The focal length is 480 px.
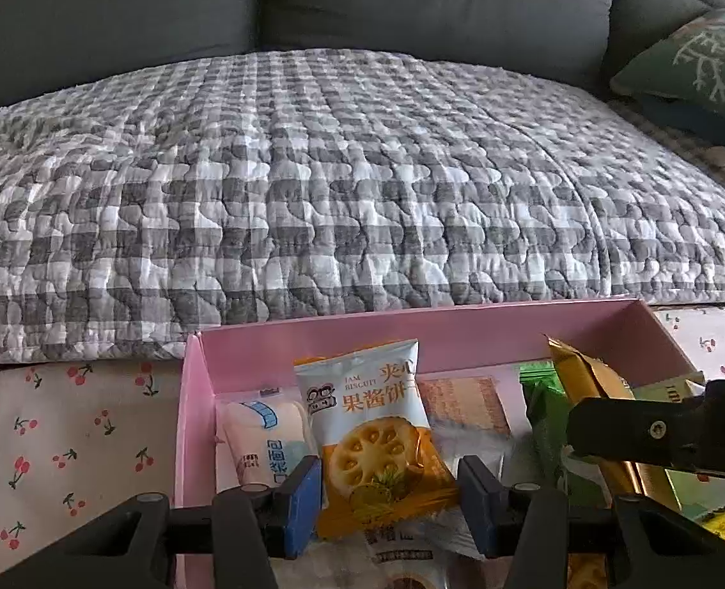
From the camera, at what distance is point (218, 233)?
242mm

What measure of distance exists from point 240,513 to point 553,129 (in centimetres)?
47.0

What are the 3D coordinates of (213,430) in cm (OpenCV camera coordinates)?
(-6.9, 6.1, 20.5)

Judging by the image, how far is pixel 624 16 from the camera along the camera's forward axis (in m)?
0.638

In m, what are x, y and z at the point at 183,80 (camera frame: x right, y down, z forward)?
(-0.209, -0.255, 0.488)

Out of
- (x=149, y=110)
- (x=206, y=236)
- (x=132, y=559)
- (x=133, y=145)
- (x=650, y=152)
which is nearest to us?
(x=132, y=559)

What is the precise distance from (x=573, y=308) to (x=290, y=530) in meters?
0.200

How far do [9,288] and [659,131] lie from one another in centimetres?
80.6

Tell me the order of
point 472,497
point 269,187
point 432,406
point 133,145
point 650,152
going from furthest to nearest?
point 650,152
point 133,145
point 269,187
point 432,406
point 472,497

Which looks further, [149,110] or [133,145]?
[149,110]

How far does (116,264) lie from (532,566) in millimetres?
236

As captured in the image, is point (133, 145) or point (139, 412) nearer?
point (139, 412)

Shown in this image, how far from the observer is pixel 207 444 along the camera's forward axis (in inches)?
7.44

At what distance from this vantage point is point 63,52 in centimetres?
52.7

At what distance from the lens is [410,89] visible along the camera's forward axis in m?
0.485

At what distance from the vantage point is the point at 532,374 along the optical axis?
8.22 inches

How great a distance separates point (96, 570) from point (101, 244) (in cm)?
21.2

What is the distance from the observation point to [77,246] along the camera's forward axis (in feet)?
0.757

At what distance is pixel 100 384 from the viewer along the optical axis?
0.734 feet

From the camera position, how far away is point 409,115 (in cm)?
37.5

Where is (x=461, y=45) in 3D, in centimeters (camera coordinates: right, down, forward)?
(13.5, -36.4, 61.0)

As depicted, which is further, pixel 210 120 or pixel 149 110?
pixel 149 110
